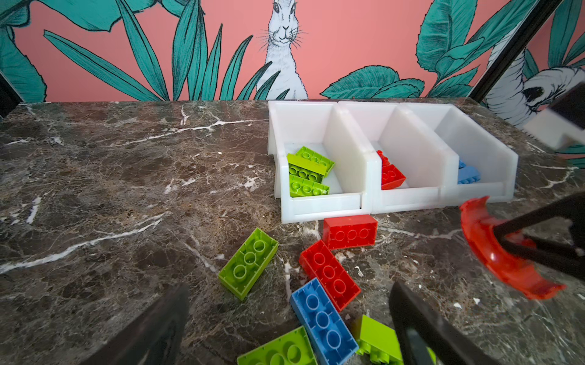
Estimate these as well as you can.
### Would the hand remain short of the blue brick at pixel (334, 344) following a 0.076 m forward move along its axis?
No

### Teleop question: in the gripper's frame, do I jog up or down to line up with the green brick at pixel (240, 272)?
In the gripper's own frame, the vertical direction toward the green brick at pixel (240, 272) is down.

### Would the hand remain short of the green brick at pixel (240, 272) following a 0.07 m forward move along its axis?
Yes

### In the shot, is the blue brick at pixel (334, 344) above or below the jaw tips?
In the shot, the blue brick at pixel (334, 344) is below the jaw tips.

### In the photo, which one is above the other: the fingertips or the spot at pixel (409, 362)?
The fingertips appear above the spot at pixel (409, 362) in the photo.

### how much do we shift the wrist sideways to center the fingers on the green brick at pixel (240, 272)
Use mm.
About 47 mm left.

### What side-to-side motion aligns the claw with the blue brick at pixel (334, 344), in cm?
4.4 cm right to line up with the blue brick at pixel (334, 344).

